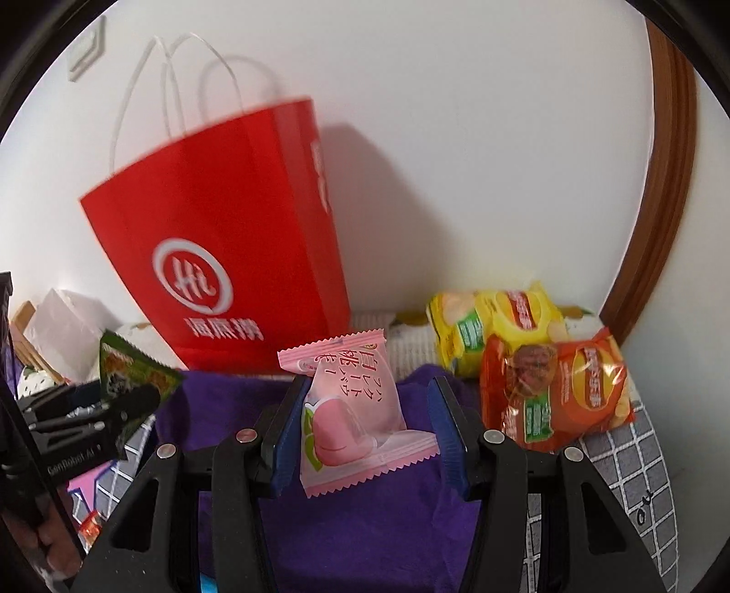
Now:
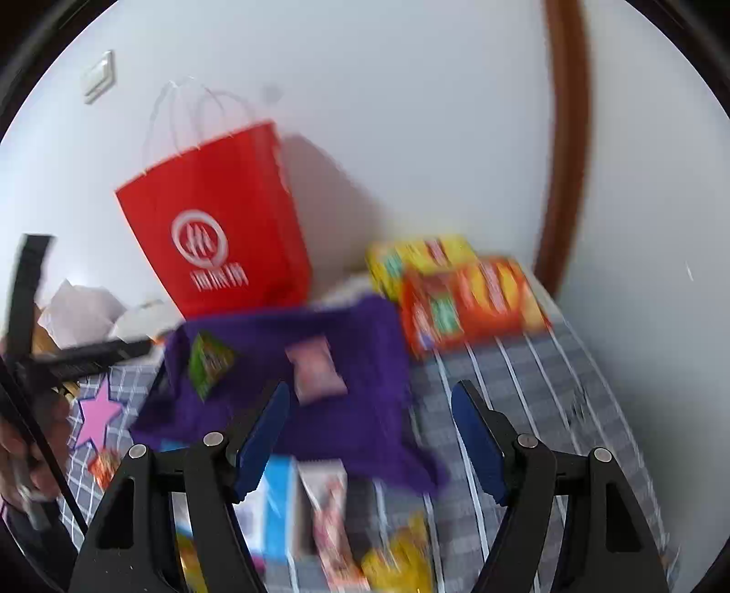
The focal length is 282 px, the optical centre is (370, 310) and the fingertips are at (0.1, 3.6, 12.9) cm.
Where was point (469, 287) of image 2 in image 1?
[570, 379]
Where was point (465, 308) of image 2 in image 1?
[560, 404]
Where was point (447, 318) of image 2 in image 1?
[540, 419]
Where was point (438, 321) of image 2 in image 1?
[529, 423]
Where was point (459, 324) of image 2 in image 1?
[550, 425]
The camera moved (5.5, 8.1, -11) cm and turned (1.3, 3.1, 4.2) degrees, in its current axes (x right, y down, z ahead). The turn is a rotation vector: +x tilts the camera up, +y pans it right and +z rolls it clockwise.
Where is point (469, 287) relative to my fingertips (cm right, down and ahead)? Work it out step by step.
In image 1: (570, 379)
Lens distortion: too large to triangulate
Estimated depth ~ 32.5 cm
Right of the camera ~ 12.0 cm
Down from the camera ~ -2.8 cm
Offset = (right, down, depth) - fingertips = (12.0, -2.8, 32.5) - (0.1, 3.6, 12.9) = (11.9, -6.4, 19.6) cm
Is that point where the fingertips would close? no
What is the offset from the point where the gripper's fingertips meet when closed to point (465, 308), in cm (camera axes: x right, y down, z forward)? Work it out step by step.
In image 1: (560, 404)
Lens distortion: too large to triangulate
Estimated depth ~ 31.9 cm
Right of the camera ~ 11.2 cm
Down from the camera ~ -0.3 cm
Offset = (right, down, depth) - fingertips = (11.2, -0.3, 31.9) - (0.1, 3.6, 12.9) = (11.1, -3.9, 19.0) cm
Is that point where the fingertips would close? no
